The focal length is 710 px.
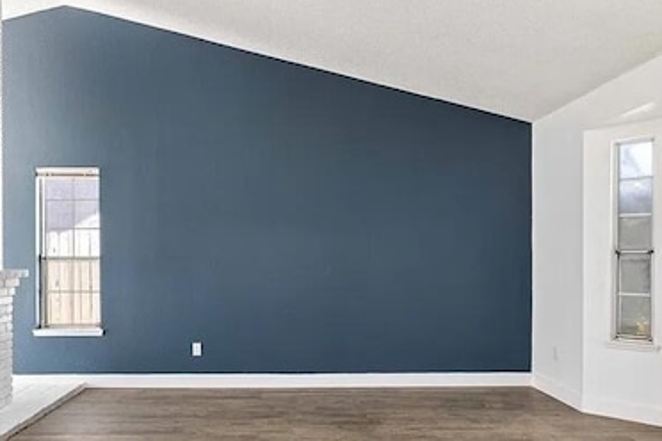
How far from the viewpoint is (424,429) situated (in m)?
5.03

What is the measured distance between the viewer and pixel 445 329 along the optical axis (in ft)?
22.9

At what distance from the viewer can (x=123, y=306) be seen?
6.73 m

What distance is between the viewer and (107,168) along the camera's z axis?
6.83 meters

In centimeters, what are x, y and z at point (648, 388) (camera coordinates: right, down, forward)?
(238, 127, 536)

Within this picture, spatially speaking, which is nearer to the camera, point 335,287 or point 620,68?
point 620,68

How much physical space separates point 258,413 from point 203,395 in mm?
957

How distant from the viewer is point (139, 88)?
22.7ft

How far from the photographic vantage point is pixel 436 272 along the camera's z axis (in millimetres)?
7015

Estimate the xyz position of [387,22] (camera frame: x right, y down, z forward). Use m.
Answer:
(0.40, -1.44, 5.32)

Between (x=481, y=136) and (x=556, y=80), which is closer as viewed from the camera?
(x=556, y=80)

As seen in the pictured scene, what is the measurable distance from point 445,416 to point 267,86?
358 cm

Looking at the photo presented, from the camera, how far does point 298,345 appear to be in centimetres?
687

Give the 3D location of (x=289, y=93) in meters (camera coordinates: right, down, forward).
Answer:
(-0.42, -1.24, 7.04)

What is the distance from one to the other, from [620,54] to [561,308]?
2.39 meters

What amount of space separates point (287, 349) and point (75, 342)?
2.06m

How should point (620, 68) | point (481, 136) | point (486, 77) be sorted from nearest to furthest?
point (620, 68) < point (486, 77) < point (481, 136)

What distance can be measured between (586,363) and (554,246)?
1.19 m

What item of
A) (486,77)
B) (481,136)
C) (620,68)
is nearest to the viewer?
(620,68)

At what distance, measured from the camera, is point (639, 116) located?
5.36 m

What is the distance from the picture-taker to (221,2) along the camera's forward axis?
570 centimetres

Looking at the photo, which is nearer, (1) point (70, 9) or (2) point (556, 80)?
(2) point (556, 80)

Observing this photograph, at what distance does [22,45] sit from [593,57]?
5.16 meters
